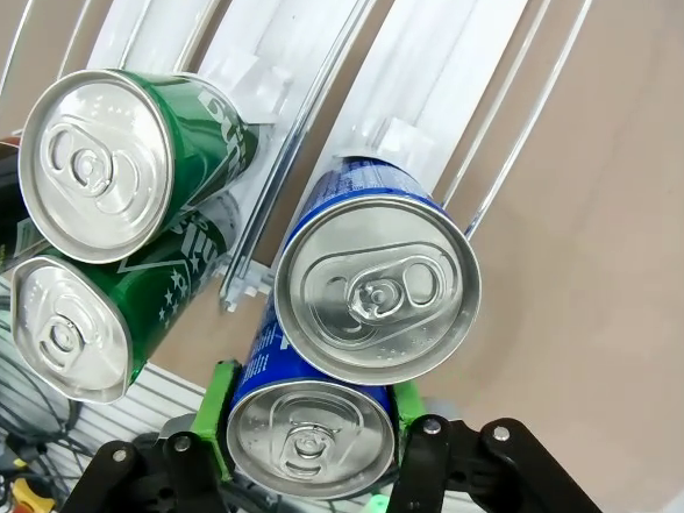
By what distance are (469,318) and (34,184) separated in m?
0.123

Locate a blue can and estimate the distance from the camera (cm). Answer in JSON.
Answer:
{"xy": [311, 448], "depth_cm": 11.3}

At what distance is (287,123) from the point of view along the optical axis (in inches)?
8.52

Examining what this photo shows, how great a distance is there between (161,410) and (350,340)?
0.467 m

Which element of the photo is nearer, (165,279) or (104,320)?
(104,320)

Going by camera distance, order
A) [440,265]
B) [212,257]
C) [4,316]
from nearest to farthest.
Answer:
1. [440,265]
2. [212,257]
3. [4,316]

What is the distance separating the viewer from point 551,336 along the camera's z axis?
0.866 ft

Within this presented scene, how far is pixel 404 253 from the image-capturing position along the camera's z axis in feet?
0.329

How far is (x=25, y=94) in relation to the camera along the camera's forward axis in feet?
0.703

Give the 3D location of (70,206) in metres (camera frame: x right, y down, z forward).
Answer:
(-0.072, -0.013, 0.095)

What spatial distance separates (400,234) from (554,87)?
0.600 feet

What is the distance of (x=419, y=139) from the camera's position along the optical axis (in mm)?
214

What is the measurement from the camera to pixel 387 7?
0.196 metres

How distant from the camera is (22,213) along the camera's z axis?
4.92 inches

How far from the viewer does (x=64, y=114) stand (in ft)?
0.288

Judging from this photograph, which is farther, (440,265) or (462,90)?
(462,90)

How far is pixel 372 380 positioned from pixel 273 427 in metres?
0.031

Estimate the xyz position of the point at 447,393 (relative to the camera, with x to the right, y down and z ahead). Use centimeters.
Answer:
(7.3, 9.6, 27.8)
